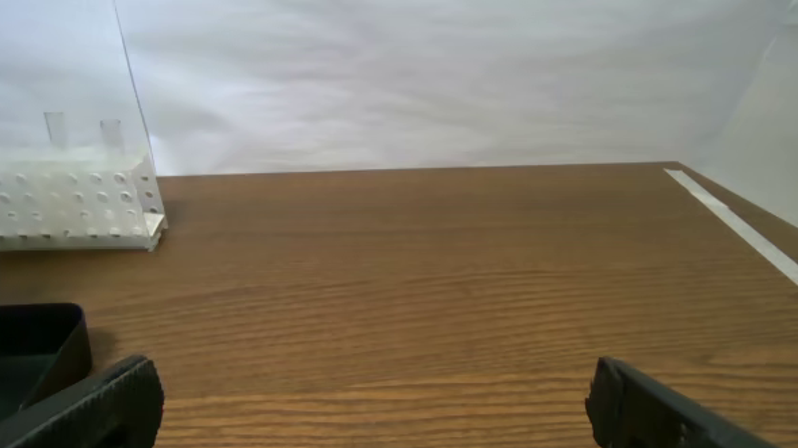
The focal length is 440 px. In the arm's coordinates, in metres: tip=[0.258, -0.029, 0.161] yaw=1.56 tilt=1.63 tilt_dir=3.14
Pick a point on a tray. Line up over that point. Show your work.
Tray: at (10, 359)
Where the gripper would land: below the image
Offset right in the image ≈ -0.276 m
Offset up in the image ≈ 0.143 m
Image right, in the arm's axes = (cos(yaw), sin(yaw)) = (cos(1.56), sin(1.56)) = (0.011, 1.000)
Image up, in the arm's axes = (-sin(yaw), cos(yaw)) = (-1.000, 0.011)
Move = offset right × image right + offset up × image up = -0.276 × (0.011, 1.000) + 0.143 × (-1.000, 0.011) = (-0.146, -0.274) m
New position = tip + move = (0.258, -0.029) + (-0.146, -0.274) = (0.112, -0.303) m
Distance to move = √((-0.146)² + (-0.274)²) = 0.310 m
Lined up to begin with (within 0.02 m)? 0.310 ≥ 0.02, so no
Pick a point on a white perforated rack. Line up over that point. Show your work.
White perforated rack: at (58, 203)
Where the gripper would land: below the image
Offset right in the image ≈ -0.320 m
Offset up in the image ≈ 0.287 m
Image right, in the arm's axes = (cos(yaw), sin(yaw)) = (cos(1.56), sin(1.56)) = (0.011, 1.000)
Image up, in the arm's axes = (-sin(yaw), cos(yaw)) = (-1.000, 0.011)
Move = offset right × image right + offset up × image up = -0.320 × (0.011, 1.000) + 0.287 × (-1.000, 0.011) = (-0.291, -0.317) m
New position = tip + move = (0.258, -0.029) + (-0.291, -0.317) = (-0.033, -0.346) m
Distance to move = √((-0.291)² + (-0.317)²) = 0.430 m
Lined up to begin with (within 0.02 m)? 0.430 ≥ 0.02, so no
